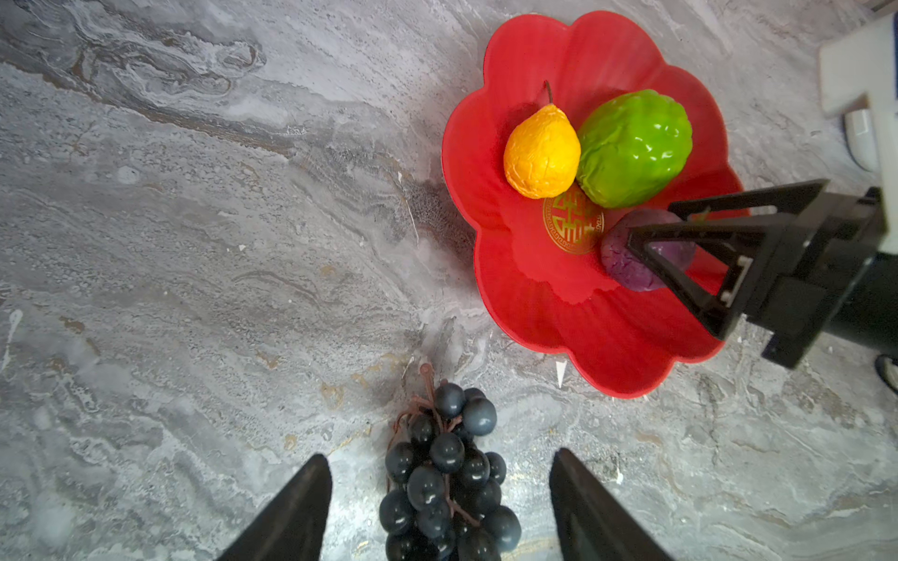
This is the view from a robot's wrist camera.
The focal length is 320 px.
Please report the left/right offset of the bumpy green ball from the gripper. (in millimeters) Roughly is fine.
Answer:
right 133mm
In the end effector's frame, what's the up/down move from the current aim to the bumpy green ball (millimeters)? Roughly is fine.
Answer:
up 80mm
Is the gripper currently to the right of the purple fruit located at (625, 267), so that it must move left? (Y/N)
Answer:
N
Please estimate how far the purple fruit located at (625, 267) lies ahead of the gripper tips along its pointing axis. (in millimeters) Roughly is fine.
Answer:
approximately 156mm
